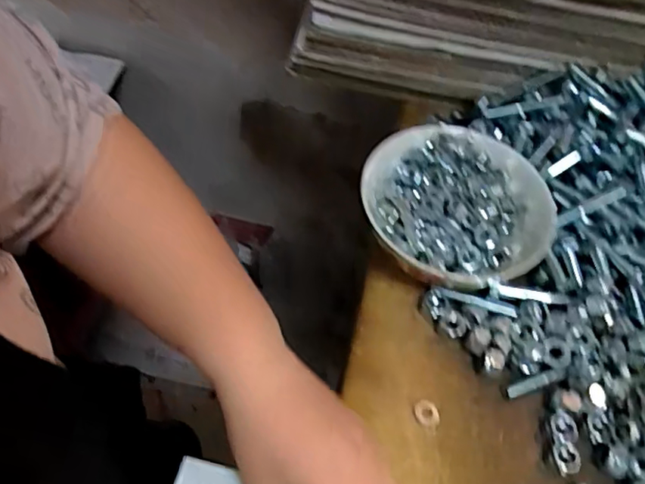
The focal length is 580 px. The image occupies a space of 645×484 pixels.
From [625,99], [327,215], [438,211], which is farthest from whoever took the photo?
[327,215]

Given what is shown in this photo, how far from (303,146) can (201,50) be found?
212mm

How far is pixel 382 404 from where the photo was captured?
37.4 cm

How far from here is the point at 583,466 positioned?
1.190ft

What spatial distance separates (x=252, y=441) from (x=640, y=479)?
0.244 meters

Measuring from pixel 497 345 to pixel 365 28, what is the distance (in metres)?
0.286

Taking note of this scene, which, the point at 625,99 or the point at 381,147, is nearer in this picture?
the point at 381,147

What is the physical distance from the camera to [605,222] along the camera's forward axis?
0.460m

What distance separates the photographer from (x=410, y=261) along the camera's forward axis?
380 mm

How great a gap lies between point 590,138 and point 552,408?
223 mm

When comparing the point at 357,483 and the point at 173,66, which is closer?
the point at 357,483

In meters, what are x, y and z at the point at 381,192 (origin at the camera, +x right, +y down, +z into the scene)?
(0.042, -0.034, 0.428)

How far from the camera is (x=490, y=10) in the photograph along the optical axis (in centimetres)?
49.5

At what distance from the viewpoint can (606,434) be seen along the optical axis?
37.0 centimetres

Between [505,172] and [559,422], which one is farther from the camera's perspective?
[505,172]

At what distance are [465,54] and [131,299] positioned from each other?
14.05 inches

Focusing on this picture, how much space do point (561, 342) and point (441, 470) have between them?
11.9cm

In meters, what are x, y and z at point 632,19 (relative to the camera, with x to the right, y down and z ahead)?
(0.244, -0.173, 0.488)

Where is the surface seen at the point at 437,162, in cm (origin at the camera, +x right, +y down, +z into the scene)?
(8.5, -5.8, 44.5)

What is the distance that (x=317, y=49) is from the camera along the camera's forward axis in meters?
0.522

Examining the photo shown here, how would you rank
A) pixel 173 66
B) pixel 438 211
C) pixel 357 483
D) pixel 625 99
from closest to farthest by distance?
pixel 357 483, pixel 438 211, pixel 625 99, pixel 173 66

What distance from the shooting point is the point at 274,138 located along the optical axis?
38.26 inches

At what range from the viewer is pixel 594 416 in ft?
1.243
